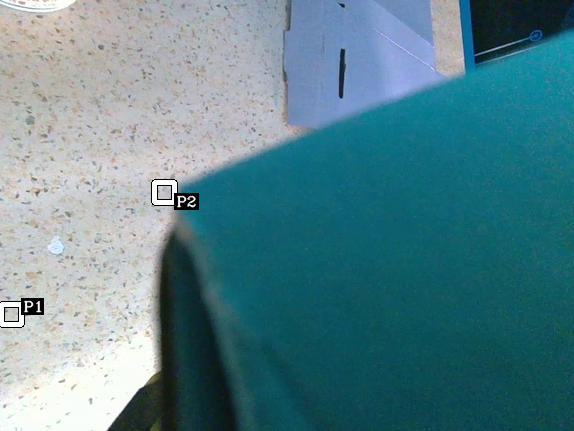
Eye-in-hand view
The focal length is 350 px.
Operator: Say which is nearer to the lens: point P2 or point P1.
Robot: point P1
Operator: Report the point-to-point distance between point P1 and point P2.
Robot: ~10.8 cm
